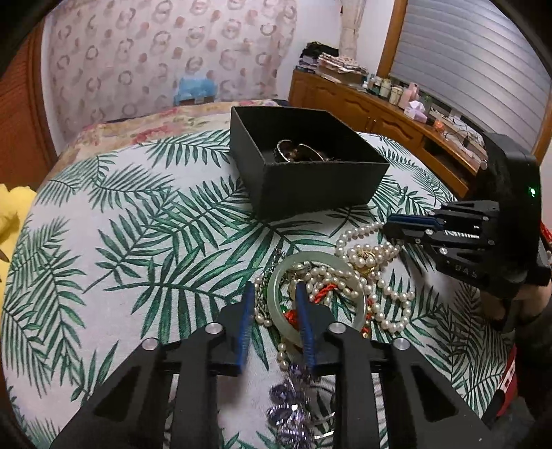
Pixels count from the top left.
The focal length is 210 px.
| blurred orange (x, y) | Not visible. |
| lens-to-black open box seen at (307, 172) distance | 0.150 m. |
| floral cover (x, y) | (155, 124) |
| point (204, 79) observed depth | 1.454 m. |
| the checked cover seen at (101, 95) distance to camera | No checked cover in this image. |
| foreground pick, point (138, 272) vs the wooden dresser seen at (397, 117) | Point (138, 272). |
